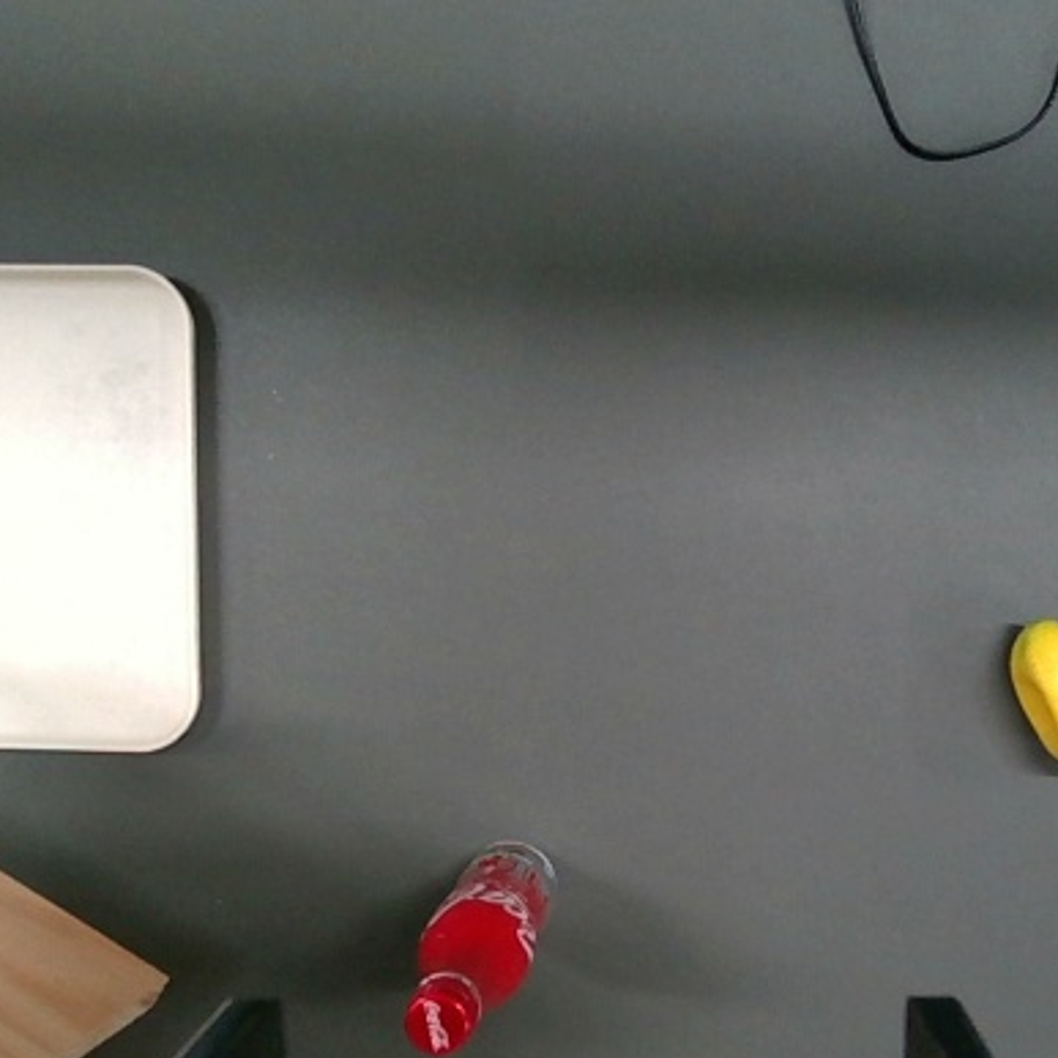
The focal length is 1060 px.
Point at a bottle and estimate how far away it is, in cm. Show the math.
Location: (477, 944)
Endpoints: (433, 919), (524, 980)
Span in the image = sqrt((524 - 433)**2 + (980 - 919)**2) = 110 px
Actual span ~ 5.1 cm
Depth = focal length * actual span / span in the image = 1060 * 5.1 / 110 = 49.1 cm
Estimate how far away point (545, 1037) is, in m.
0.616
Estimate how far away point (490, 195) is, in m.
0.574
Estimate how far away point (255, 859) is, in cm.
61.0
